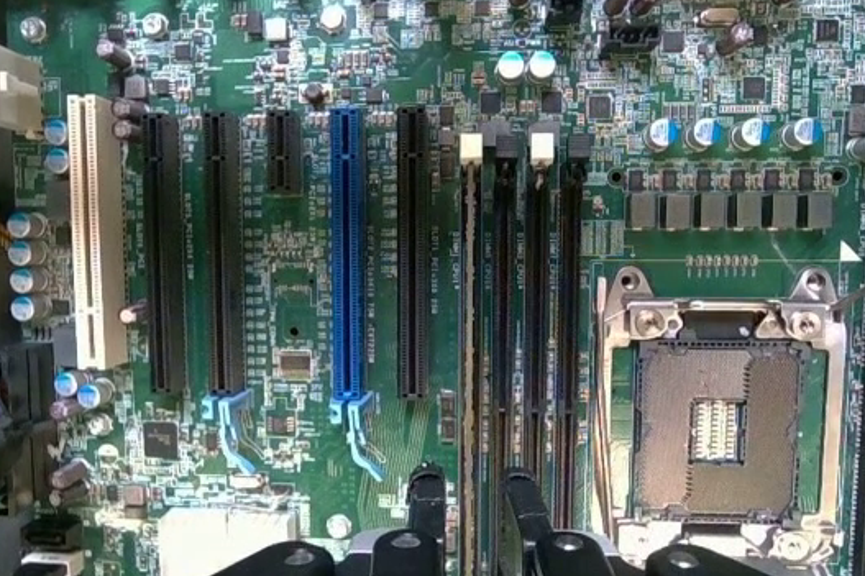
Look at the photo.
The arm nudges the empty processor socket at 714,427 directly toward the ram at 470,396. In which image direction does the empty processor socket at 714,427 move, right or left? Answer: Left.
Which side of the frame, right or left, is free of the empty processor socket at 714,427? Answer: Left.
